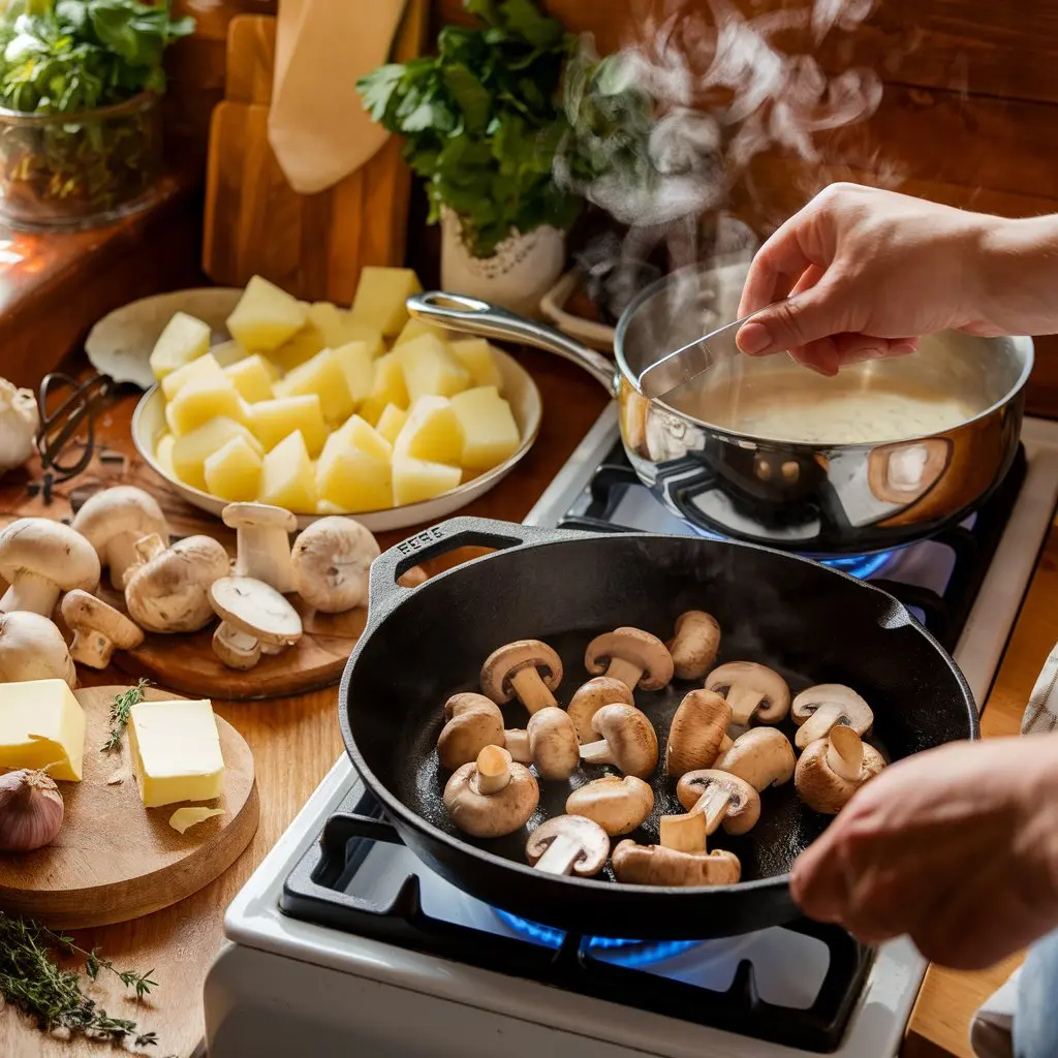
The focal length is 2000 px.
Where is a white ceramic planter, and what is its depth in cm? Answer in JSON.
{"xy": [504, 268], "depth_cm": 129.6}
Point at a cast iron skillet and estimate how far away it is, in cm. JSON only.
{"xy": [567, 619], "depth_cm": 102.7}
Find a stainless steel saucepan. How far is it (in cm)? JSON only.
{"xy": [794, 424], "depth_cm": 111.5}
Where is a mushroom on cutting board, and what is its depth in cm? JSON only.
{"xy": [120, 527], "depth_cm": 110.7}
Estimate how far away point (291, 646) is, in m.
1.080
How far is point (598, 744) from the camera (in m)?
0.937
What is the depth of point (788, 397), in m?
1.139
